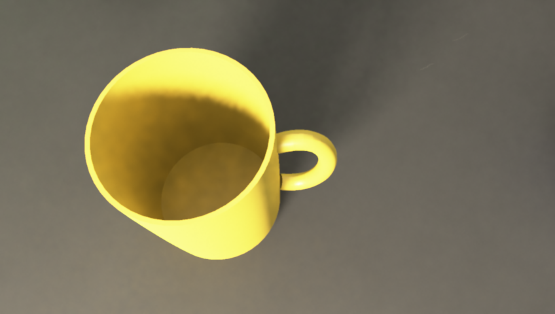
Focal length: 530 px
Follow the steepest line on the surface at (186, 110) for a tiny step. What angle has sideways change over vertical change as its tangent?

roughly 2 degrees

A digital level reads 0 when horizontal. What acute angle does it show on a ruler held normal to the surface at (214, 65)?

roughly 0 degrees

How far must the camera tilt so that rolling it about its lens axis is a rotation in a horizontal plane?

roughly 20 degrees

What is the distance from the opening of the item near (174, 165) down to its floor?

roughly 11.3cm

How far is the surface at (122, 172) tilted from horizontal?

roughly 89 degrees

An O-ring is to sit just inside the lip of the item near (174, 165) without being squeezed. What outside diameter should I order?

roughly 8.3cm

